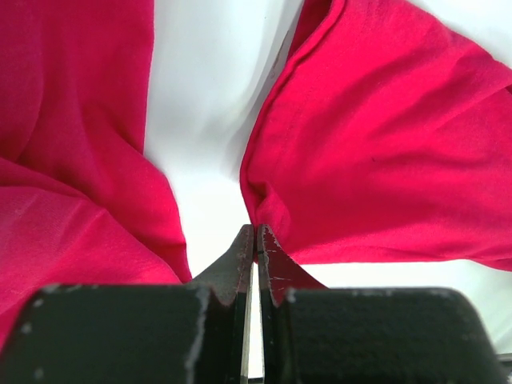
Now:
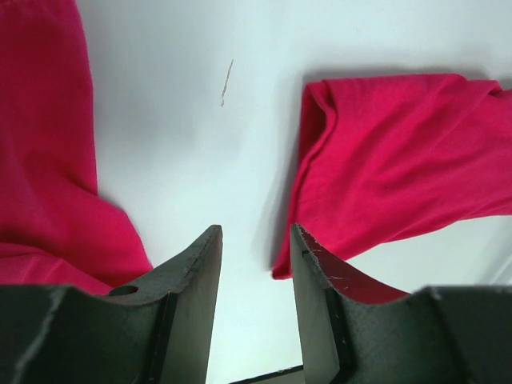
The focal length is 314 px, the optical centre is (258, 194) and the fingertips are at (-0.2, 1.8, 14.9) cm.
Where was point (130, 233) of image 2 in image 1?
[168, 198]
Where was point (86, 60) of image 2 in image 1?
[152, 5]
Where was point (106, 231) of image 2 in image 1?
[146, 192]
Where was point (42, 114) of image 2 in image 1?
[104, 62]
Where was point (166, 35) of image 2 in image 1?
out of view
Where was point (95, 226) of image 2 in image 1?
[137, 185]
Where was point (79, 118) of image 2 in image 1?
[136, 71]
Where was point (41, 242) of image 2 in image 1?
[88, 188]
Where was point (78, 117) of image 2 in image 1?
[136, 69]
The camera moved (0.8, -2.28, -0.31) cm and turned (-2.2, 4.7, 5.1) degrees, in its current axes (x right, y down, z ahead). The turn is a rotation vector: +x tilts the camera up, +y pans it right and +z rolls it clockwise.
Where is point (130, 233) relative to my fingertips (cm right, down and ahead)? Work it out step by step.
Match in image 1: (168, 198)
Lens distortion: small
With the camera's turn undone = (168, 198) rotated by (2.2, -4.7, -5.1) degrees = (140, 195)
Shift in y = 195 - 233 = -38 px
Pixels from centre = 195 - 194 = 1 px
Depth = (focal length * move down - pixels from centre * move ahead) / shift = (314 * (-2.28) - 1 * (-0.31)) / (-38) = (-715.92 - (-0.31)) / (-38) = -715.61 / (-38) = 18.8 cm
Right of the camera = (x - centre x) * depth / focal length = (130 - 258) * 18.8 / 314 = -7.7 cm
Down from the camera = (y - centre y) * depth / focal length = (233 - 194) * 18.8 / 314 = 2.3 cm
Offset = (right, down, depth) - fingertips = (-7.7, 2.3, 18.8) - (-0.2, 1.8, 14.9) = (-7.5, 0.5, 3.9) cm
Would the fingertips close on that exact spot? no
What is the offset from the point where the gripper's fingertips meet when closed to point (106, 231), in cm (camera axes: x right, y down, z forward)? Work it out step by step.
Match in image 1: (146, 192)
Lens distortion: small
With the camera's turn undone = (146, 192) rotated by (2.2, -4.7, -5.1) degrees = (116, 191)
Shift in y = 191 - 231 = -40 px
Pixels from centre = 191 - 194 = -3 px
Depth = (focal length * move down - pixels from centre * move ahead) / shift = (314 * (-2.28) - (-3) * (-0.31)) / (-40) = (-715.92 - 0.93) / (-40) = -716.85 / (-40) = 17.9 cm
Right of the camera = (x - centre x) * depth / focal length = (106 - 258) * 17.9 / 314 = -8.7 cm
Down from the camera = (y - centre y) * depth / focal length = (231 - 194) * 17.9 / 314 = 2.1 cm
Offset = (right, down, depth) - fingertips = (-8.7, 2.1, 17.9) - (-0.2, 1.8, 14.9) = (-8.5, 0.3, 3.0) cm
Would the fingertips close on that exact spot? no
